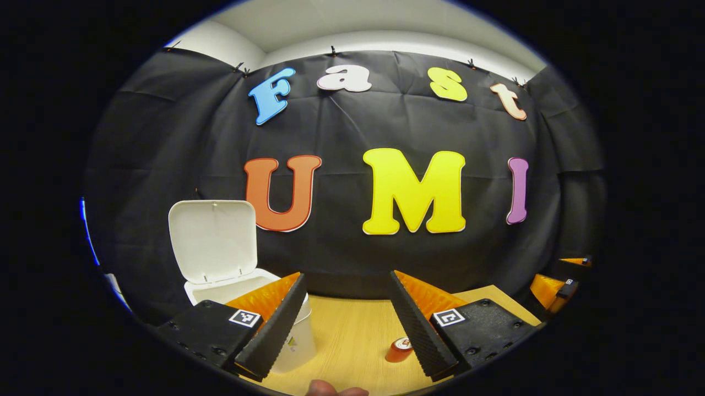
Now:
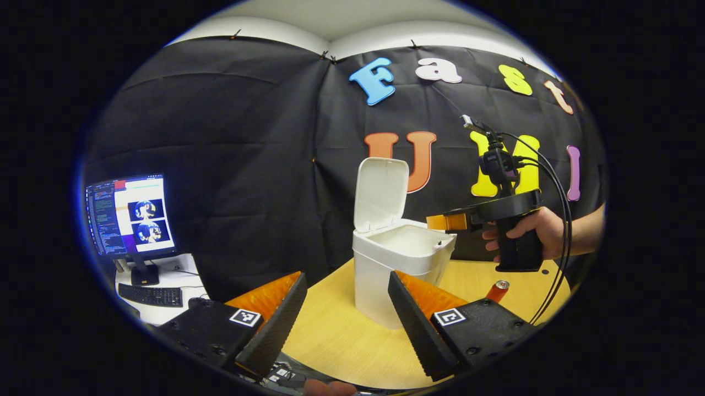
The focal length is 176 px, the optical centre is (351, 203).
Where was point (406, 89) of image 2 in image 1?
[300, 104]
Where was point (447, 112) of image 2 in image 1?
[340, 129]
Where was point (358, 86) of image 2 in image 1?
[254, 102]
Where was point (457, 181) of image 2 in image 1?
[345, 215]
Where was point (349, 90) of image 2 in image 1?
[245, 107]
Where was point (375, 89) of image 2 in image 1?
[268, 106]
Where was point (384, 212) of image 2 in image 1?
[223, 262]
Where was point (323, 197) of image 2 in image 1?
hidden
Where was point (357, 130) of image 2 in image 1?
[239, 155]
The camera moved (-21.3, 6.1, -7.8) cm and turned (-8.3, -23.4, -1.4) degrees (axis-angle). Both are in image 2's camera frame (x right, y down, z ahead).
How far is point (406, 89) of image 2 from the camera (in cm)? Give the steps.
Same point in image 1: (300, 104)
Lens distortion: too large to triangulate
Estimated depth: about 62.7 cm
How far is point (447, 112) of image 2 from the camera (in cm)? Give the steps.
Same point in image 1: (340, 129)
Lens distortion: too large to triangulate
Estimated depth: about 56.5 cm
